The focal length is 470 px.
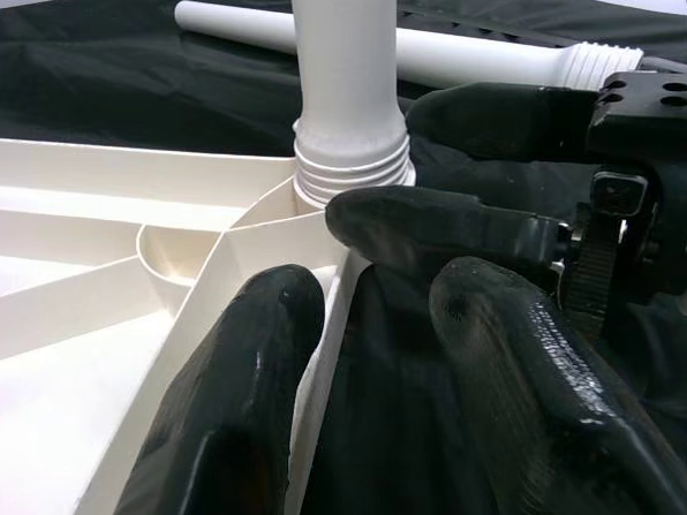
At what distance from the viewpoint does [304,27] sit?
15.9 cm

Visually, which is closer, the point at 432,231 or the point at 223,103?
the point at 432,231

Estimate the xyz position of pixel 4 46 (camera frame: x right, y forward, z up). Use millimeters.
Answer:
(-278, 377, 173)

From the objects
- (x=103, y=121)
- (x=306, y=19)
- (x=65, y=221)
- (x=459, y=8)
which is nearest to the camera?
(x=306, y=19)

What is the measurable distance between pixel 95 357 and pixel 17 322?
0.035 metres

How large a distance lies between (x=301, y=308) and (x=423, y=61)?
27.6 centimetres

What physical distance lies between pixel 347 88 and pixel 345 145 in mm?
22

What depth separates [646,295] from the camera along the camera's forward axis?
0.123 meters

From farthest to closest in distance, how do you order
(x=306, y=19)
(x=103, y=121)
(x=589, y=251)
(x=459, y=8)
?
(x=459, y=8) → (x=103, y=121) → (x=306, y=19) → (x=589, y=251)

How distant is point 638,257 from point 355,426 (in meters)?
0.104

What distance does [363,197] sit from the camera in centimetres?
13.7

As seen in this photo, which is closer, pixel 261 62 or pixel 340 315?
pixel 340 315

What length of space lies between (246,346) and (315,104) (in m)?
0.130

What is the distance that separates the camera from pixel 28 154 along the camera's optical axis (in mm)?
248

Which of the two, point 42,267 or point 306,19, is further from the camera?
point 42,267

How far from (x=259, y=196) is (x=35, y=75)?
25.1 cm

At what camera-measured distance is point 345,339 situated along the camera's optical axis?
0.632 feet

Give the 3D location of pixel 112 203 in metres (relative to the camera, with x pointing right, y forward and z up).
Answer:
(-0.124, 0.248, 0.029)

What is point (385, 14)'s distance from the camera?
156mm

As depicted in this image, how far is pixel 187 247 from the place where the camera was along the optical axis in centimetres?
19.7

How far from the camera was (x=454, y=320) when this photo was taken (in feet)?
0.289

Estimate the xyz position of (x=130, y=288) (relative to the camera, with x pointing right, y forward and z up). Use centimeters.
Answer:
(-8.9, 19.5, -1.3)

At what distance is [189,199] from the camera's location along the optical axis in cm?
24.2
